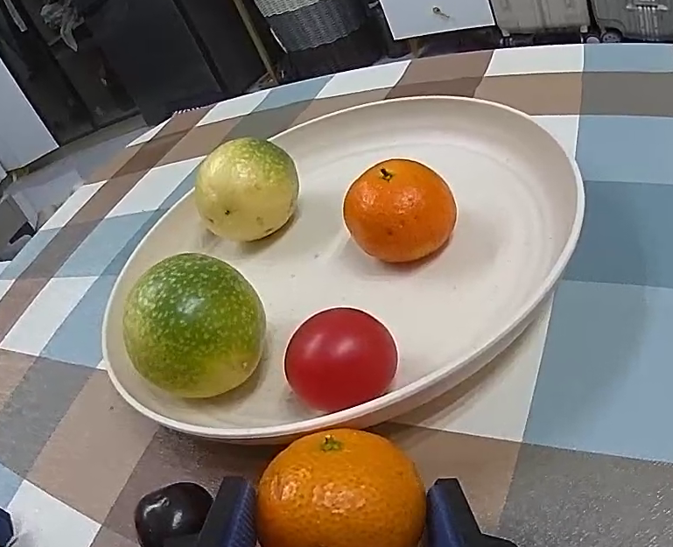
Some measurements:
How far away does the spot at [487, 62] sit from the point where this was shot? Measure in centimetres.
34.8 centimetres.
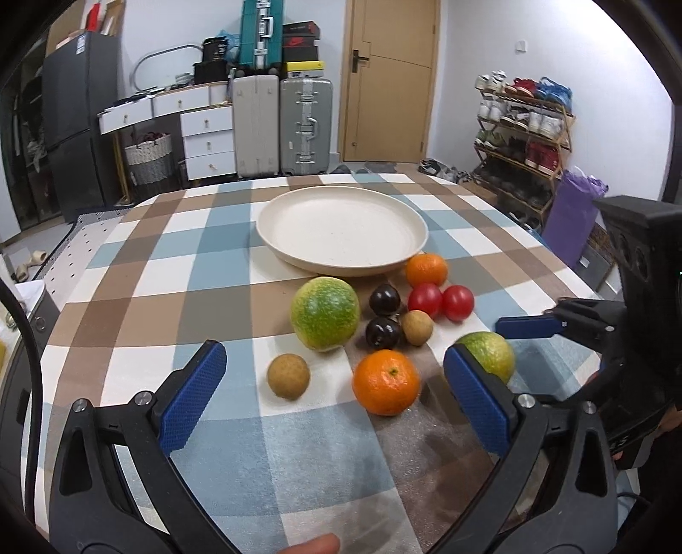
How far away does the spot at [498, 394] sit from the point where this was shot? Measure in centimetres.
6.4 centimetres.
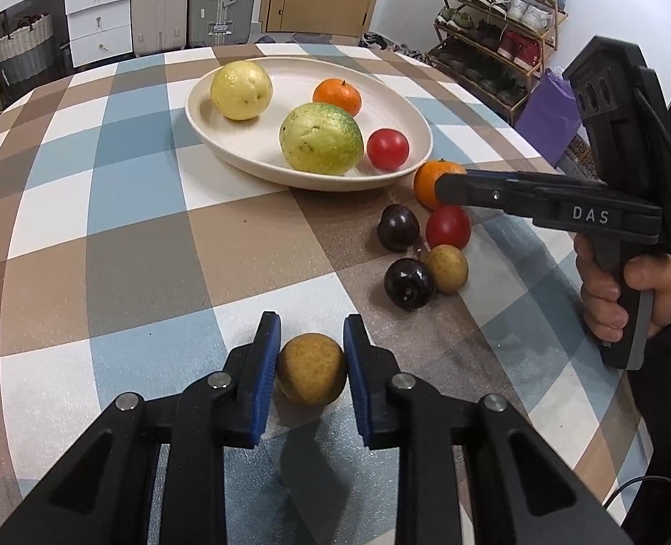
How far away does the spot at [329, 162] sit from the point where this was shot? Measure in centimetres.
17.6 centimetres.
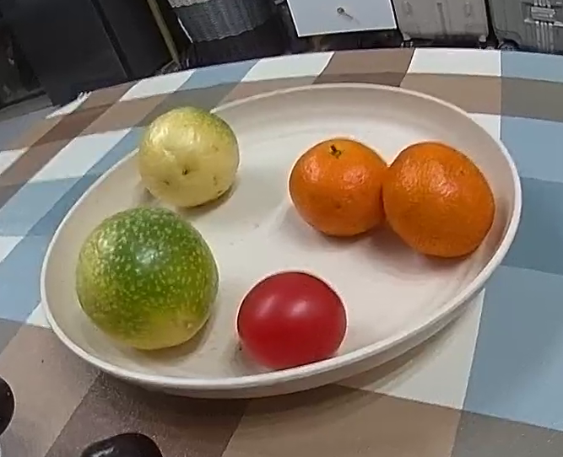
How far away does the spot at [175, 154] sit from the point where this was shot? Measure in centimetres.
22.5 centimetres.
